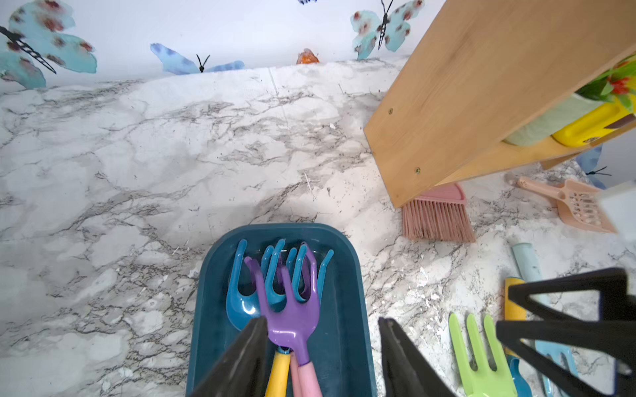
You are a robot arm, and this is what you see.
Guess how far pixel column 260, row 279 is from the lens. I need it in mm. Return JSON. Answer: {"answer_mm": 248}
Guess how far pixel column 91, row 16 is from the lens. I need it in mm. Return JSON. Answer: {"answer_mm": 289}
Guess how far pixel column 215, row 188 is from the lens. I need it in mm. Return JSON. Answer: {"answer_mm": 315}
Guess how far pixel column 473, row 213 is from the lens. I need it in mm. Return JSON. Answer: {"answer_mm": 386}
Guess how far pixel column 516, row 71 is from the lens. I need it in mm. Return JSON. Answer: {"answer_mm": 189}
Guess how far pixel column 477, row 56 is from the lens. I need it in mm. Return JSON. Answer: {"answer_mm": 215}
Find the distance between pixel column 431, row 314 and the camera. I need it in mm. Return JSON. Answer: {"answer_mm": 310}
